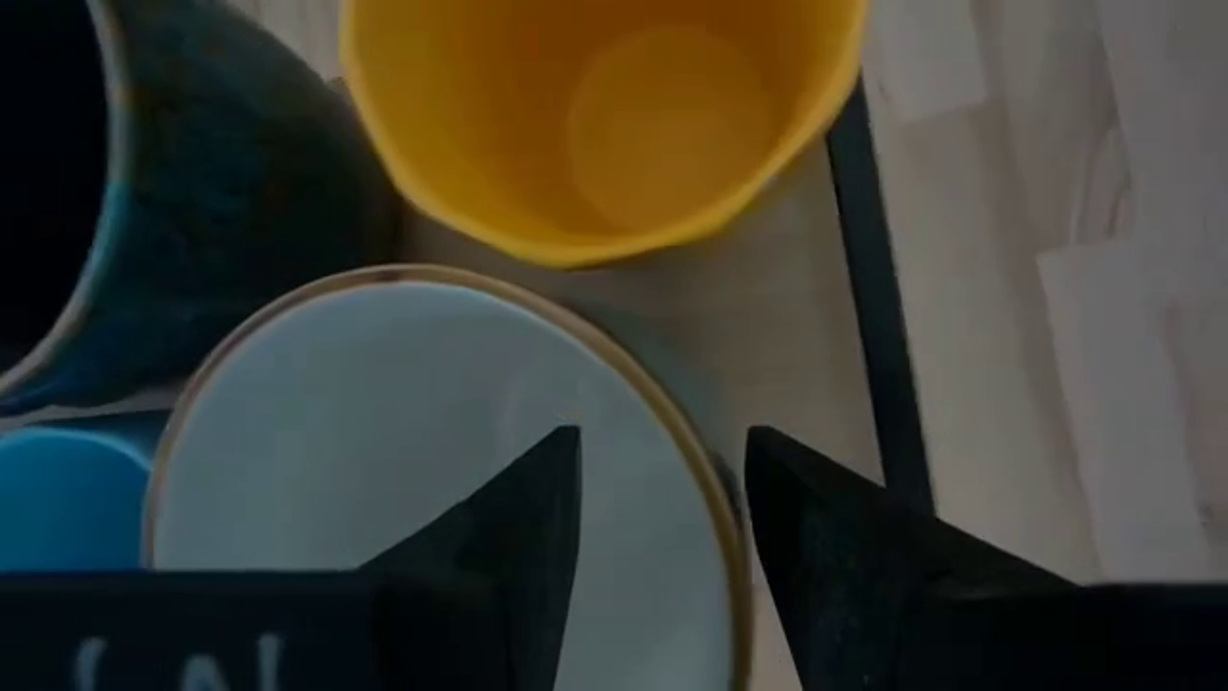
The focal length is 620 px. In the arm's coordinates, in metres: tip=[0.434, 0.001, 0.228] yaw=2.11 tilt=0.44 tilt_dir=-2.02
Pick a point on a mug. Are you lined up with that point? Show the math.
Mug: at (198, 192)
Going straight down, the gripper lands at: (722, 418)
Offset right in the image: about -0.087 m
Offset up in the image: about 0.050 m
Image right, in the arm's axes = (cos(yaw), sin(yaw)) = (cos(2.11), sin(2.11)) = (-0.513, 0.858)
Image up, in the arm's axes = (-sin(yaw), cos(yaw)) = (-0.858, -0.513)
Move = offset right * image right + offset up * image up = -0.087 * (-0.513, 0.858) + 0.050 * (-0.858, -0.513) = (0.002, -0.100) m
Goal = tip + move = (0.434, 0.001) + (0.002, -0.100) = (0.436, -0.099) m
Distance to move = sqrt(0.002^2 + (-0.100)^2) = 0.100 m
Lined up (within 0.02 m)? 0.100 >= 0.02, so no
